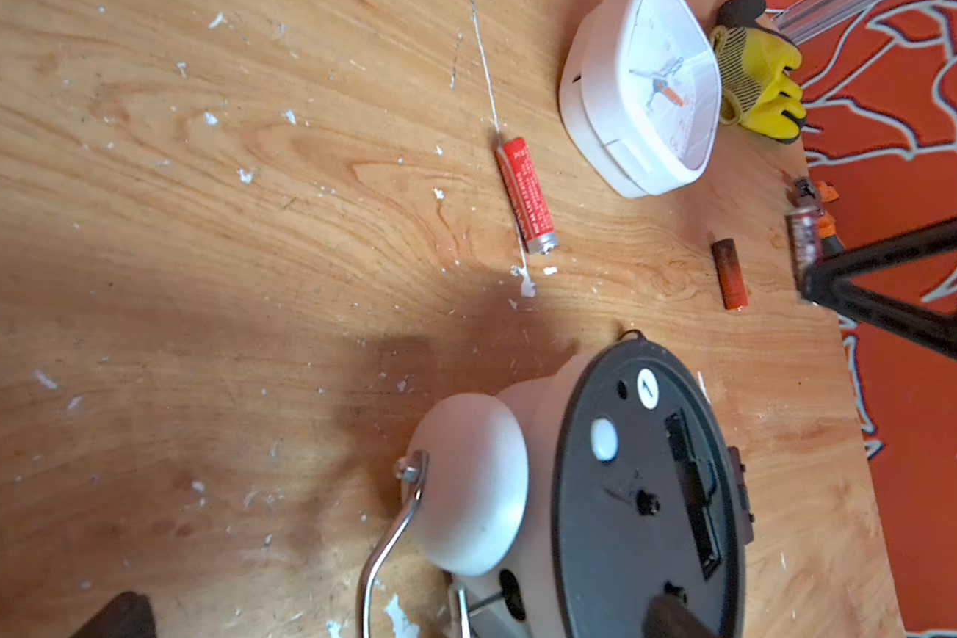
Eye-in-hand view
1. Which direction, right or left, would the round white alarm at pixel (639, 91) travel in this view if relocated farther from the gripper on the same side?
Right.
2. With 12 o'clock as straight ahead, which is closer to the direction of the round white alarm at pixel (639, 91) for a viewer in front of the camera looking back at it: 9 o'clock or 3 o'clock?
9 o'clock.
